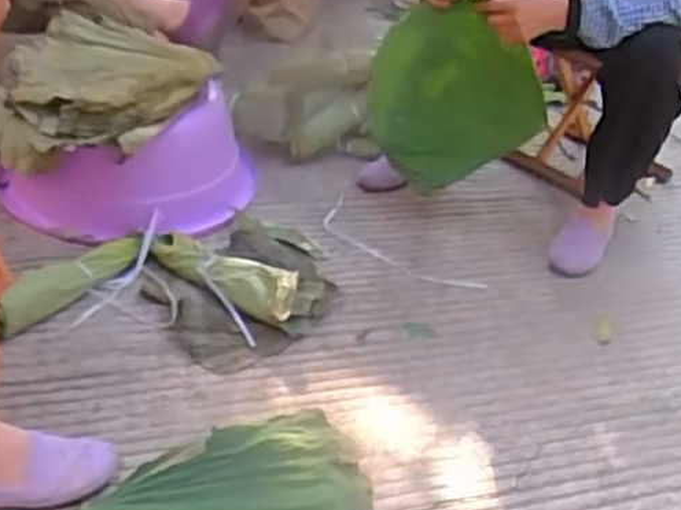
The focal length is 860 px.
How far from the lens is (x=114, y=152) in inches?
54.02

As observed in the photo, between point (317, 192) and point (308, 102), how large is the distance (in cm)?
21.5

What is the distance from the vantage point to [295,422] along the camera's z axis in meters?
1.17

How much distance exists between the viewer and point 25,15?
1.68 metres

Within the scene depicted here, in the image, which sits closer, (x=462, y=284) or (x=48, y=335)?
(x=48, y=335)

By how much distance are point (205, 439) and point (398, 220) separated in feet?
2.16

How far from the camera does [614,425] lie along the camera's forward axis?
1.23 metres

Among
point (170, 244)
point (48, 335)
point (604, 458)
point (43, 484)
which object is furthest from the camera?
point (170, 244)

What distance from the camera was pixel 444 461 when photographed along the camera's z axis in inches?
45.54

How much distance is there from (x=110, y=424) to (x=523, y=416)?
57.9 centimetres

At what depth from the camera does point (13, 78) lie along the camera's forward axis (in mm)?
1414

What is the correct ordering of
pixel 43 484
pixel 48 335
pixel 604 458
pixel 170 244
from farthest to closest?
pixel 170 244, pixel 48 335, pixel 604 458, pixel 43 484

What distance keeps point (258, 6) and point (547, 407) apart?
1.37 meters

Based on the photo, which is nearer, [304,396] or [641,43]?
[304,396]

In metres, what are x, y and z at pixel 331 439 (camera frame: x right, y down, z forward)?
(-0.010, 0.249, 1.146)

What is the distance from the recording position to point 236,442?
44.63 inches

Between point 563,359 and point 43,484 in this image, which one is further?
point 563,359

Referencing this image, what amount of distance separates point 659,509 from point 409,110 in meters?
0.80

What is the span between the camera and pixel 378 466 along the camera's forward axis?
114.4 centimetres

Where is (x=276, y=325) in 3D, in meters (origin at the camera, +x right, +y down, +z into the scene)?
(-0.094, 0.110, 1.322)

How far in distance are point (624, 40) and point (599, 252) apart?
0.37 meters

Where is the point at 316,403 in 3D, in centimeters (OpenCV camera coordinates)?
(-3.3, 21.7, 124.0)

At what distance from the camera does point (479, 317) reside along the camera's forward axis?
4.669 feet
